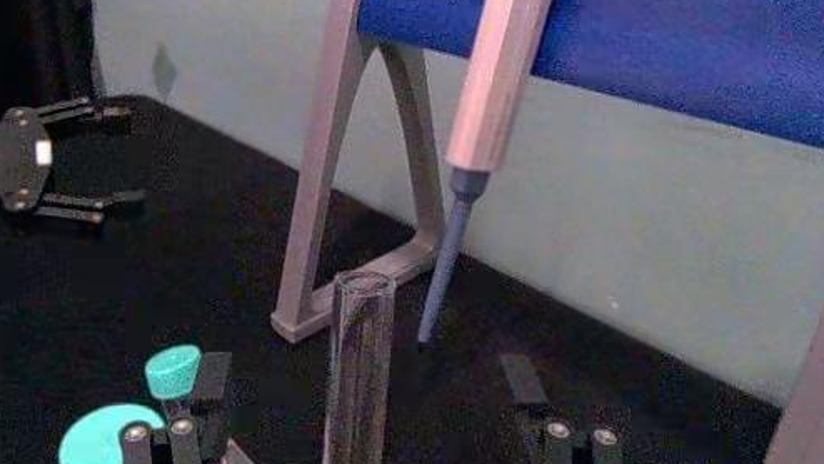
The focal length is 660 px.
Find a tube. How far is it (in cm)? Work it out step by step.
Position in the image: (362, 339)
Edges: (327, 389), (387, 394)
Apparent size = √((387 - 327)² + (394 - 389)²) = 60 px
True size ≈ 1.8 cm
Distance from the camera = focal length · true size / apparent size = 660 · 1.8 / 60 = 19.8 cm
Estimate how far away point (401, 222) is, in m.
0.586
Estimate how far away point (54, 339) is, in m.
0.447
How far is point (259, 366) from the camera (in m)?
0.422
